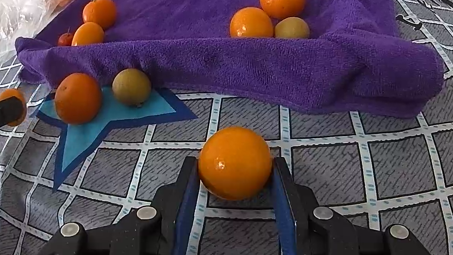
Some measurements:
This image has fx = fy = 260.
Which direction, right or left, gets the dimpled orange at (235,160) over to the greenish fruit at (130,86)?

Left.

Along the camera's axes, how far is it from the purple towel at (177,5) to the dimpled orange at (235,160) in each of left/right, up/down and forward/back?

6.2 cm to the right; 12.6 cm down; 15.9 cm back.

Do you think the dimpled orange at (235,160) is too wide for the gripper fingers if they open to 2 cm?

Yes.

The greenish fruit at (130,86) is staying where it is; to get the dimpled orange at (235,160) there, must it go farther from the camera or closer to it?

Farther.

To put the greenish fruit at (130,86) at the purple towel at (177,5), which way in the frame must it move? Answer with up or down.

Up.

